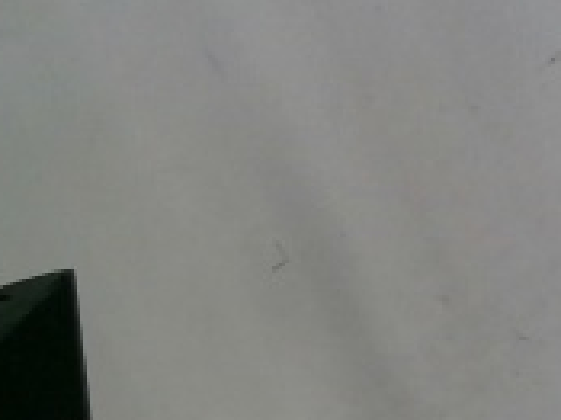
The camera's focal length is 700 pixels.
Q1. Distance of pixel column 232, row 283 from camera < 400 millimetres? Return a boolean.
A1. True

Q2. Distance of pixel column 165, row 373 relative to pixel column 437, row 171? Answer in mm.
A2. 106 millimetres.

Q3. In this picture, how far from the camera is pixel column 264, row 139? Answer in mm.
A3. 218 millimetres.

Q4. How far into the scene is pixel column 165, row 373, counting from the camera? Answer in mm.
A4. 217 millimetres.

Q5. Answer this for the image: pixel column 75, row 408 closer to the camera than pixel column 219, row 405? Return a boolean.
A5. True

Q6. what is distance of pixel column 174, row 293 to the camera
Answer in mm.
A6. 218 millimetres.

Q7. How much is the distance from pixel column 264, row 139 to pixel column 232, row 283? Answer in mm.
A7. 46 millimetres.

